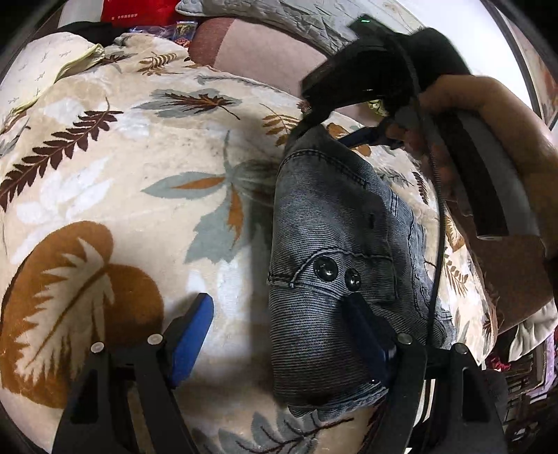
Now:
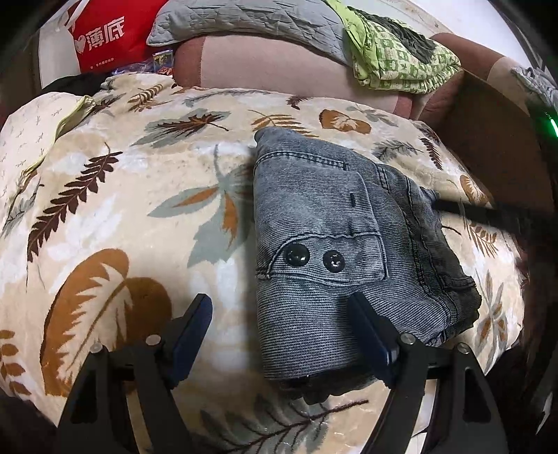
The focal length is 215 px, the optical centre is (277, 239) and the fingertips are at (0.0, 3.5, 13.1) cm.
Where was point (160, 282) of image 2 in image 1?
[150, 276]
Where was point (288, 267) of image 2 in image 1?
[317, 280]
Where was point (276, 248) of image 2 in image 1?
[305, 257]
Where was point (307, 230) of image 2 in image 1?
[335, 243]
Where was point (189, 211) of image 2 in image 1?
[191, 197]
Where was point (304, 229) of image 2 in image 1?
[333, 243]
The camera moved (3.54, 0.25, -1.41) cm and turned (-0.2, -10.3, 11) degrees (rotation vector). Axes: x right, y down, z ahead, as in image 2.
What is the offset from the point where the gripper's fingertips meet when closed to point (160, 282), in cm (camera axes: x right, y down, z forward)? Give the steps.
Match in image 1: (150, 276)
Lens distortion: significant, but it mostly cancels in the depth
Without the rotation = (150, 276) rotated by (0.2, 10.3, -11) degrees = (206, 290)
Parallax in x = 206 − 160 = 46 px
Pixels from centre = 206 − 277 = -71 px
Depth = (focal length × move right − pixels from centre × move ahead) ÷ parallax = (215 × 3.54 − (-71) × (-1.41)) ÷ 46 = (761.1 − 100.11) ÷ 46 = 660.99 ÷ 46 = 14.4 cm
Right of the camera ≈ -8.9 cm
Down from the camera ≈ 3.3 cm
From the fingertips = (right, down, depth) − fingertips = (-8.9, 3.3, 14.4) − (0.0, 3.5, 13.1) = (-8.9, -0.2, 1.3) cm
Between the fingers? no
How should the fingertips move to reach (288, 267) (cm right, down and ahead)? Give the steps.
Match in image 1: (317, 280)
Lens distortion: small
Without the rotation = (317, 280) rotated by (0.2, 10.3, -11) degrees = (366, 269)
Parallax in x = 366 − 288 = 78 px
Pixels from centre = 366 − 277 = 89 px
Depth = (focal length × move right − pixels from centre × move ahead) ÷ parallax = (215 × 3.54 − 89 × (-1.41)) ÷ 78 = (761.1 − (-125.49)) ÷ 78 = 886.59 ÷ 78 = 11.4 cm
Right of the camera = (x − centre x) × depth ÷ focal length = (288 − 277) × 11.4 ÷ 215 = 0.6 cm
Down from the camera = (y − centre y) × depth ÷ focal length = (267 − 239) × 11.4 ÷ 215 = 1.5 cm
From the fingertips = (right, down, depth) − fingertips = (0.6, 1.5, 11.4) − (0.0, 3.5, 13.1) = (0.6, -2.0, -1.7) cm
Between the fingers? no
